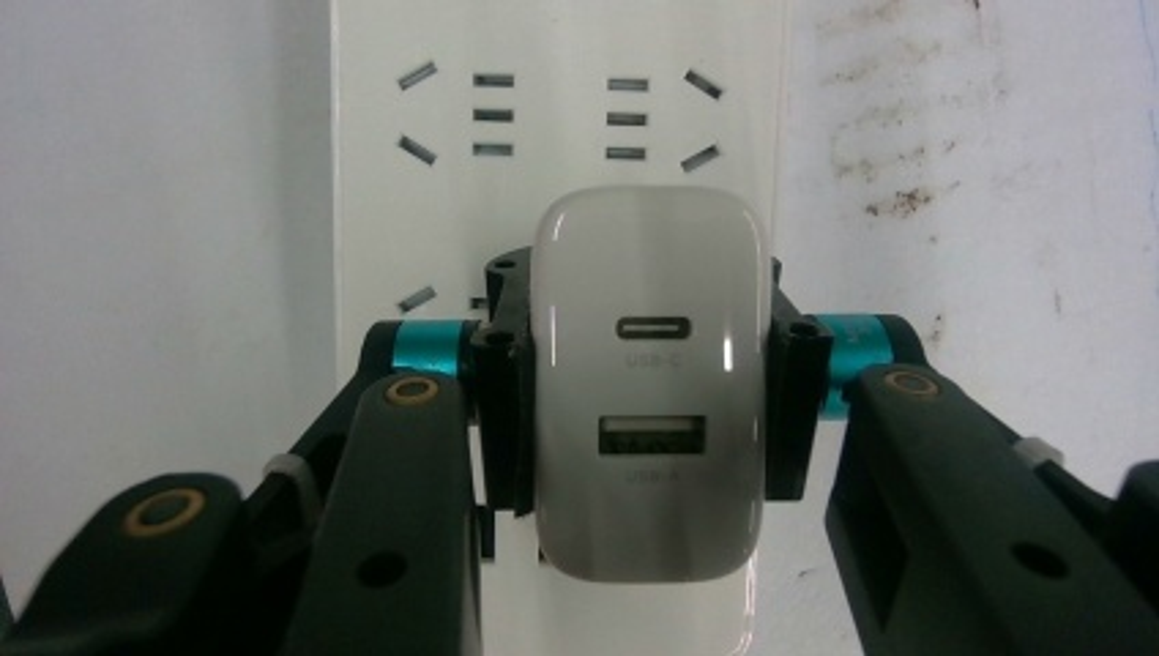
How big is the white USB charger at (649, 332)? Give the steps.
Real size ≈ 5.0 cm
Edge pixels: (649, 187), (649, 580)
Size in the image = 580 − 187 = 393 px
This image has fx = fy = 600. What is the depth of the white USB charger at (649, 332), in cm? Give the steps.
Depth = focal length × real size / size in the image = 600 × 5.0 / 393 = 7.6 cm
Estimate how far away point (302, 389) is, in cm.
14.8
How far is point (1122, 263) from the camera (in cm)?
14.5
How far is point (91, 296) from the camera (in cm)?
14.5
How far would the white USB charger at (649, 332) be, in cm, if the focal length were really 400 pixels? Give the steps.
Depth = focal length × real size / size in the image = 400 × 5.0 / 393 = 5.1 cm
